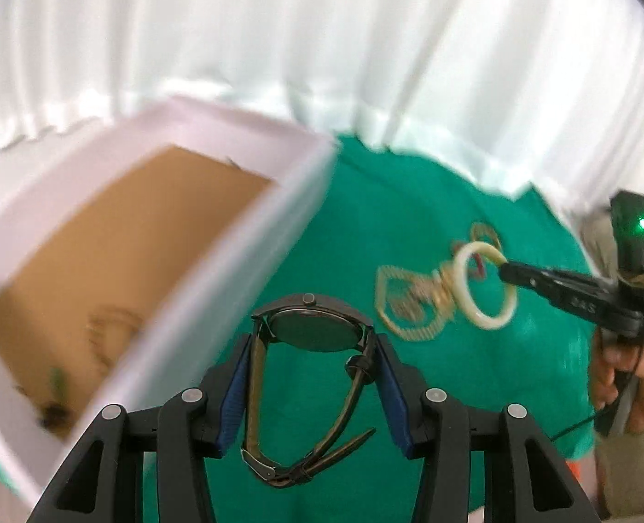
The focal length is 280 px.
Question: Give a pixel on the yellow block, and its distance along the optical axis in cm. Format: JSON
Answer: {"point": null, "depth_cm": null}

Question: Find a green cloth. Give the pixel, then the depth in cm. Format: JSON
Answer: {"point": [342, 240], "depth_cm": 37.9}

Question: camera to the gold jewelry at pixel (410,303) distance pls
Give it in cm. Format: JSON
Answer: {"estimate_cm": 33.2}

